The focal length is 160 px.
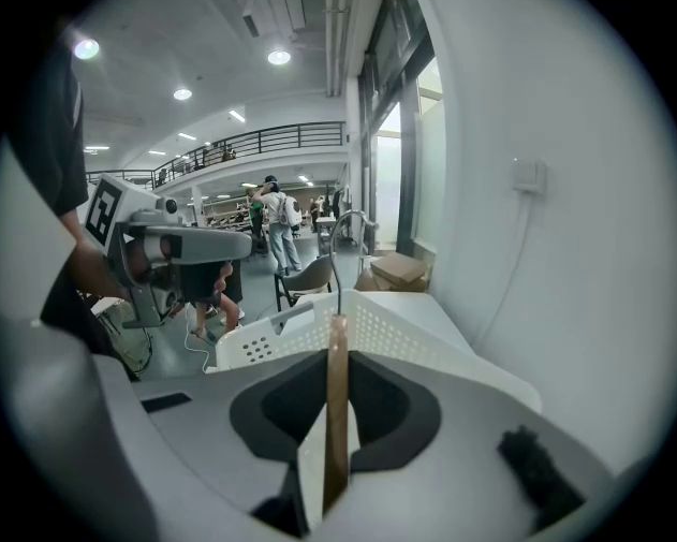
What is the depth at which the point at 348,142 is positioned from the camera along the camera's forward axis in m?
3.533

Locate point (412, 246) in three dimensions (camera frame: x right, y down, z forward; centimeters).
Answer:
(82.1, -27.4, 167.0)

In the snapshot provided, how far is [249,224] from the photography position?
12.000 feet

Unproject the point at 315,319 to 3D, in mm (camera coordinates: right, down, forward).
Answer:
(-45, 95, 308)

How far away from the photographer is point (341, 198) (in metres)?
4.077

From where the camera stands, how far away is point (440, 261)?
2.199 feet

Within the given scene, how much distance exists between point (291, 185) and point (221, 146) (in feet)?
9.107

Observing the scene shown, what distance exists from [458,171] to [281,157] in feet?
16.239

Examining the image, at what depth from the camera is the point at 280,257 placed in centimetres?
251.4

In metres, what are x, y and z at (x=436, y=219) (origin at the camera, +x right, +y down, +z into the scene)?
(0.828, -0.438, 1.200)

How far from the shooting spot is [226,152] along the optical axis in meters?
3.772

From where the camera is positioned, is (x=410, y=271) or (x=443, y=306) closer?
(x=443, y=306)

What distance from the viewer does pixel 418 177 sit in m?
1.361

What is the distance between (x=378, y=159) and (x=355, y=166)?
1141mm

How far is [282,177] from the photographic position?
500.9 cm

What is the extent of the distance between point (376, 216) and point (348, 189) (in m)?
1.300

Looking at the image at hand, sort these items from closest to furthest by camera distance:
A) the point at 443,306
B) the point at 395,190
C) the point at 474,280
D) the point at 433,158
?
the point at 474,280 < the point at 443,306 < the point at 433,158 < the point at 395,190

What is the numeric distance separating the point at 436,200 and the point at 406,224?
47.9 cm

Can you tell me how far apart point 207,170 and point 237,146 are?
1.198m

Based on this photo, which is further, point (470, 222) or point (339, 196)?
point (339, 196)

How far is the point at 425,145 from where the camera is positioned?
1151 millimetres

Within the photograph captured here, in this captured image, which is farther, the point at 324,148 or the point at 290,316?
the point at 324,148

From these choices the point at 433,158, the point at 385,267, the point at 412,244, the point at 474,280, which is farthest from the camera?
the point at 412,244
